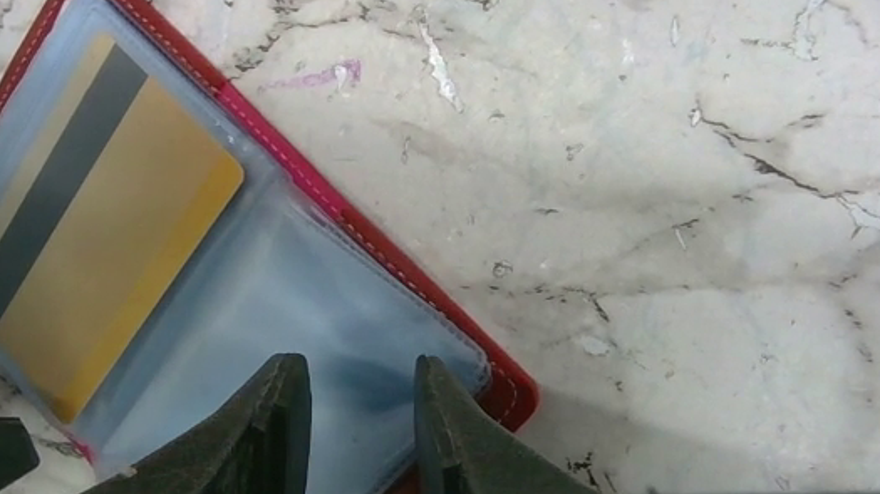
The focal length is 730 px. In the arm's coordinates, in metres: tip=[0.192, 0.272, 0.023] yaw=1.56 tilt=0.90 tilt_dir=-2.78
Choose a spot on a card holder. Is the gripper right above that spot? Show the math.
Card holder: pixel (290, 280)
Spot straight below the gripper: (380, 365)
Offset right in the image ≈ -0.022 m
Offset up in the image ≈ 0.019 m
Image right, in the arm's axes = (cos(yaw), sin(yaw)) = (cos(1.56), sin(1.56)) = (0.011, 1.000)
Image up, in the arm's axes = (-sin(yaw), cos(yaw)) = (-1.000, 0.011)
Move = offset right × image right + offset up × image up = -0.022 × (0.011, 1.000) + 0.019 × (-1.000, 0.011) = (-0.019, -0.022) m
New position = tip + move = (0.192, 0.272) + (-0.019, -0.022) = (0.173, 0.250) m
Distance to move = √((-0.019)² + (-0.022)²) = 0.029 m
Lined up (within 0.02 m)? 0.029 ≥ 0.02, so no
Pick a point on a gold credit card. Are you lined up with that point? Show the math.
Gold credit card: pixel (128, 180)
Spot straight below the gripper: (380, 365)
Offset right in the image ≈ -0.066 m
Offset up in the image ≈ 0.042 m
Image right, in the arm's axes = (cos(yaw), sin(yaw)) = (cos(1.56), sin(1.56)) = (0.011, 1.000)
Image up, in the arm's axes = (-sin(yaw), cos(yaw)) = (-1.000, 0.011)
Move = offset right × image right + offset up × image up = -0.066 × (0.011, 1.000) + 0.042 × (-1.000, 0.011) = (-0.043, -0.066) m
New position = tip + move = (0.192, 0.272) + (-0.043, -0.066) = (0.149, 0.206) m
Distance to move = √((-0.043)² + (-0.066)²) = 0.079 m
Lined up (within 0.02 m)? 0.079 ≥ 0.02, so no
